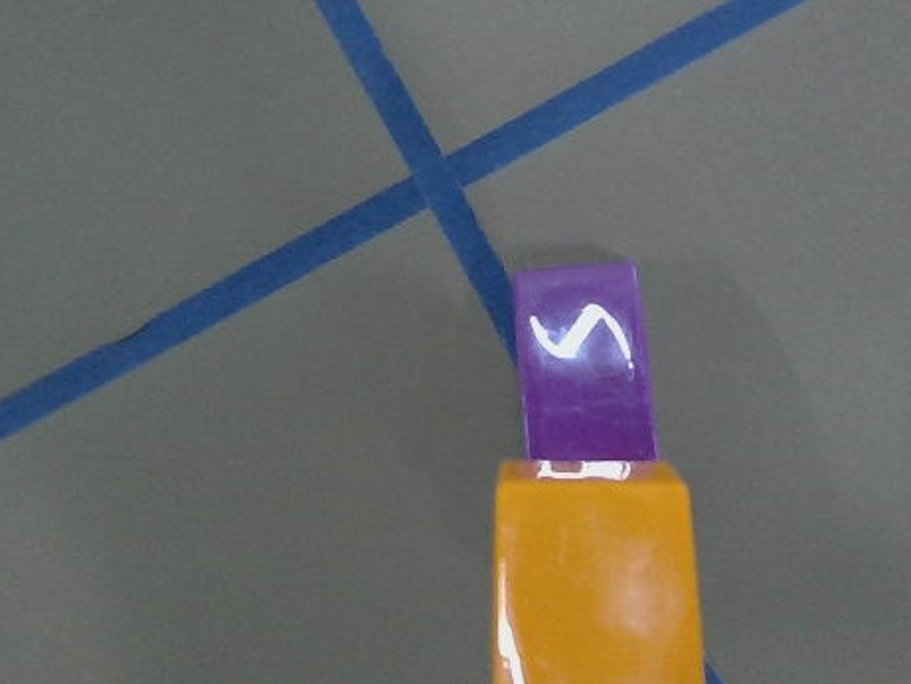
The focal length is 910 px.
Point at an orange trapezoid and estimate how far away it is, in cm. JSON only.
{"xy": [593, 592], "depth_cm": 14.7}
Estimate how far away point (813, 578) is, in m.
0.246
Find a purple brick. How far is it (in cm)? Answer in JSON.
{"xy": [581, 358], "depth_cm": 22.0}
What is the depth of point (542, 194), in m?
0.247
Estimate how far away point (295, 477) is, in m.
0.255
